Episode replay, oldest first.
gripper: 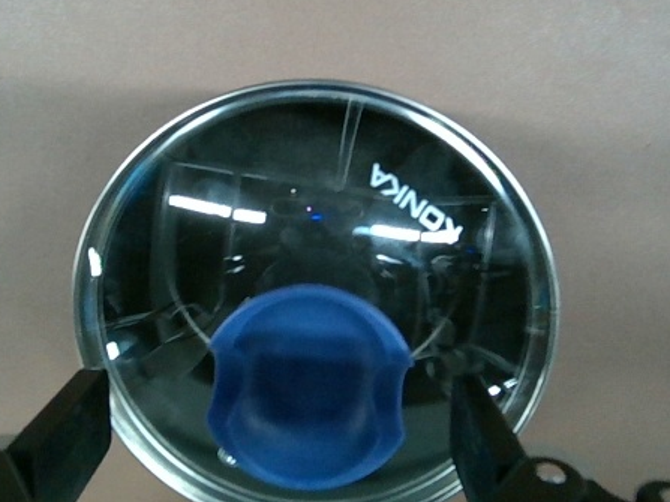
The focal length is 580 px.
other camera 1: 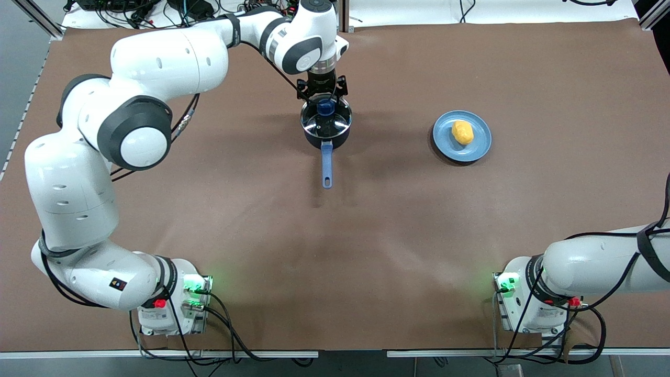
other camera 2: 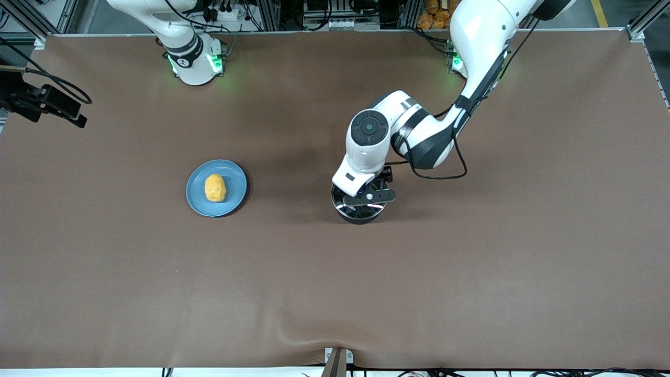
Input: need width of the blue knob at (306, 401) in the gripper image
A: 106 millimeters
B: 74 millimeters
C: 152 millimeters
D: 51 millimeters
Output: D: 51 millimeters
